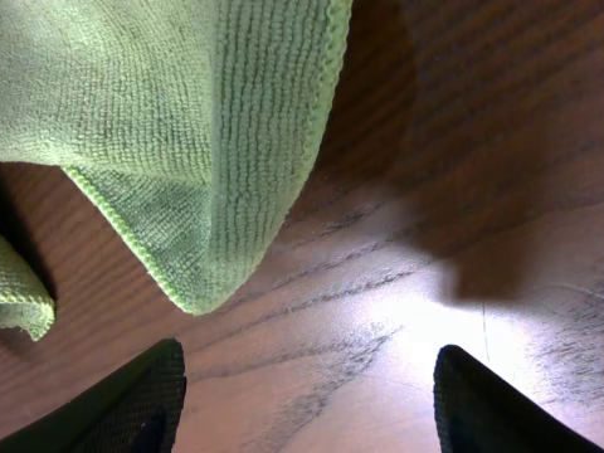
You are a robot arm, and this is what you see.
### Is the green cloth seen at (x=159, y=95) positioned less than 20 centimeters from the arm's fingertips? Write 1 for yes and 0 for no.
1

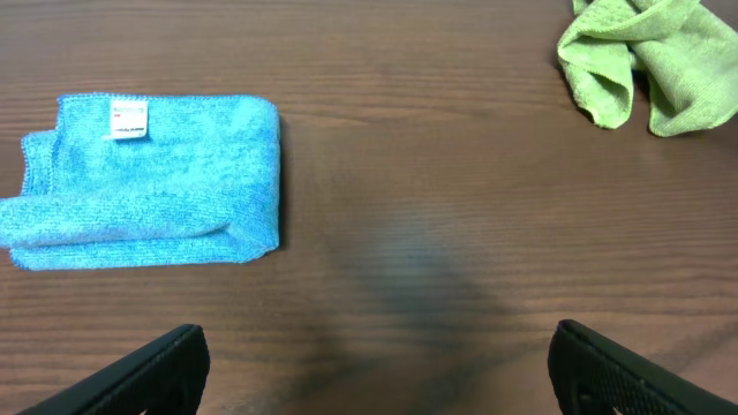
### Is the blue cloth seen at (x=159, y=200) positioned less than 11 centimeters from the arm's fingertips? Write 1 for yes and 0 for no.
0

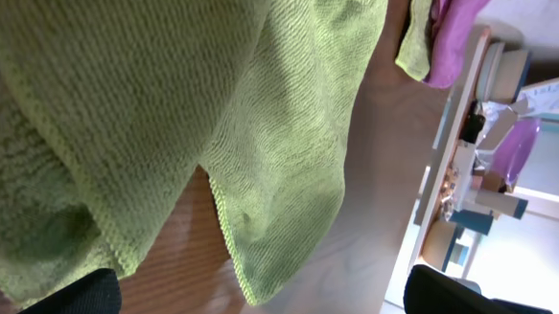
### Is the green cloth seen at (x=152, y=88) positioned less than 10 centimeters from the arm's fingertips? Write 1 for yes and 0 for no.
1

